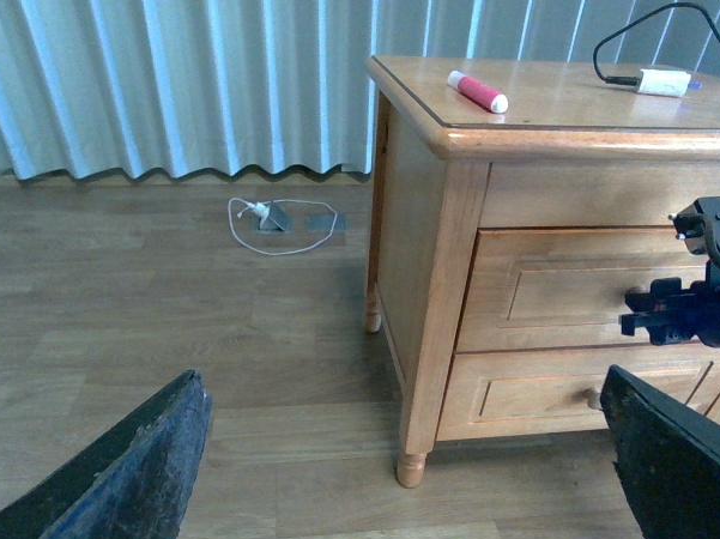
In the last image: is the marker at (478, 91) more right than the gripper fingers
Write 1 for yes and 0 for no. 1
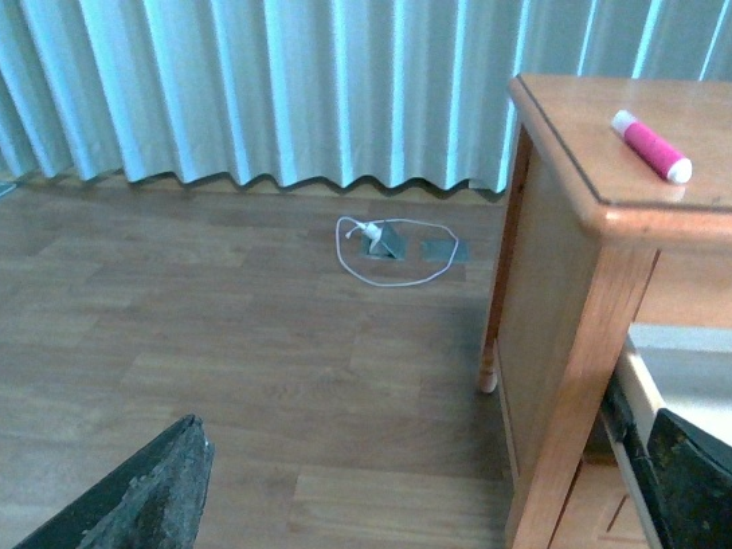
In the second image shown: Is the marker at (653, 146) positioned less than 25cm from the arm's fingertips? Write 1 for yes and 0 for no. 0
